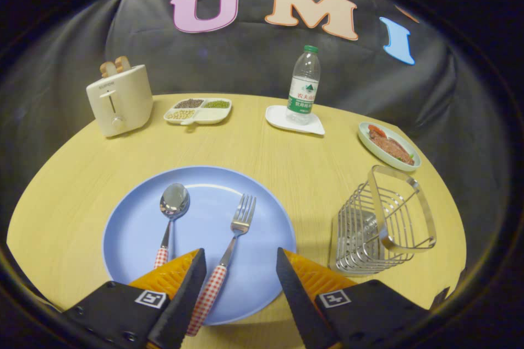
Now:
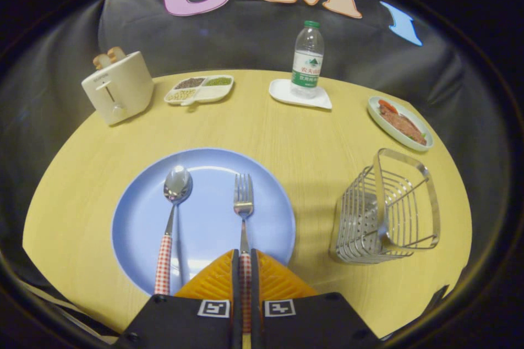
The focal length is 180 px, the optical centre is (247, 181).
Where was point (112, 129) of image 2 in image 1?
[109, 141]
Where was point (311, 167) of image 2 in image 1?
[305, 189]
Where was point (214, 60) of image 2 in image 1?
[214, 84]
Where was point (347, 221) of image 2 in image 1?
[345, 237]
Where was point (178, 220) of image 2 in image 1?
[174, 235]
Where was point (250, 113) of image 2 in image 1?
[247, 137]
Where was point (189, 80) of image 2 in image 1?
[188, 101]
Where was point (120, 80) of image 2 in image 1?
[124, 91]
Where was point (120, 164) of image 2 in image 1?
[115, 176]
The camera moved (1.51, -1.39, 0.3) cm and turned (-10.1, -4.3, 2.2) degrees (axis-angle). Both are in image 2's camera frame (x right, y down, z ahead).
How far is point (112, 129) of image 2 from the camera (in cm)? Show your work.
Match in image 1: (109, 141)
Lens distortion: too large to triangulate
Depth by eye ≈ 34.1 cm
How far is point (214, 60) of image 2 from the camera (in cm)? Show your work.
Match in image 1: (214, 84)
Lens distortion: too large to triangulate
Depth by eye ≈ 50.0 cm
